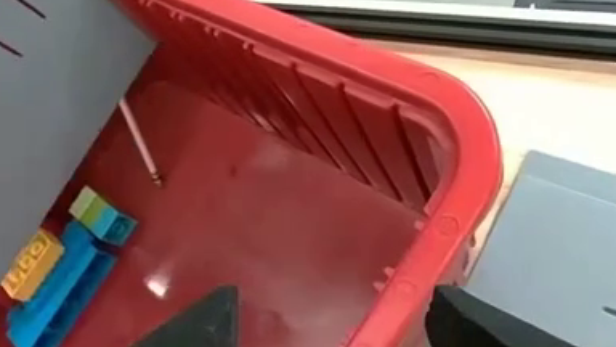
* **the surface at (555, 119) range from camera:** 40.7 centimeters.
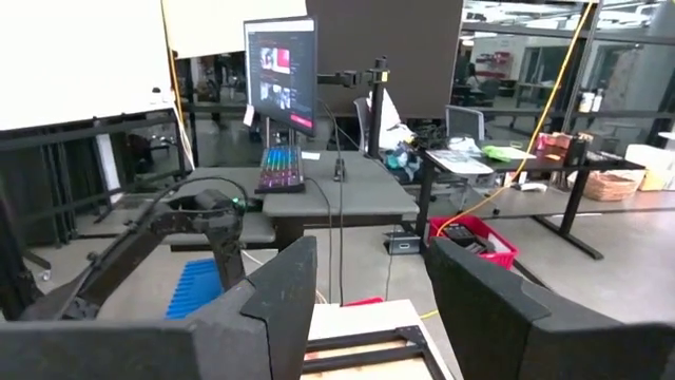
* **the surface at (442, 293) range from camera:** 9.4 centimeters.
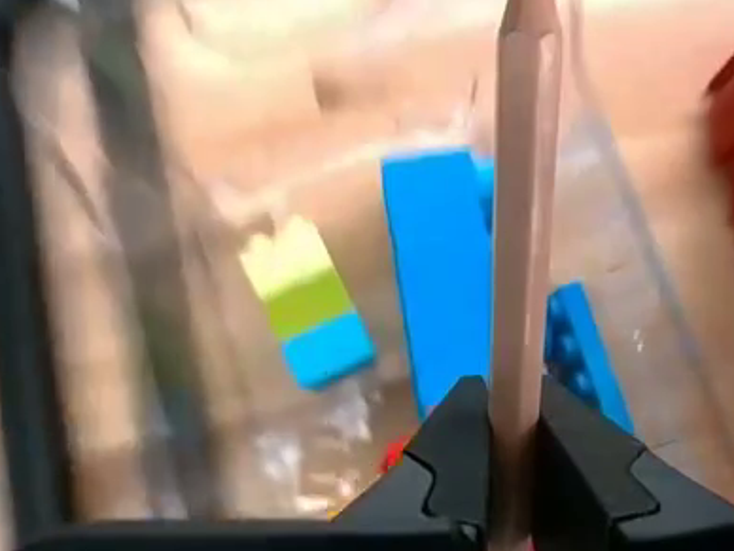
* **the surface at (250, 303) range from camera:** 28.5 centimeters.
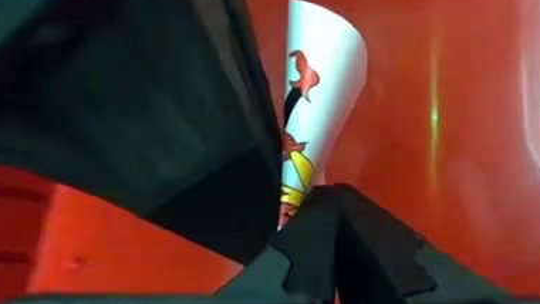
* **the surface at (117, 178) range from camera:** 10.3 centimeters.
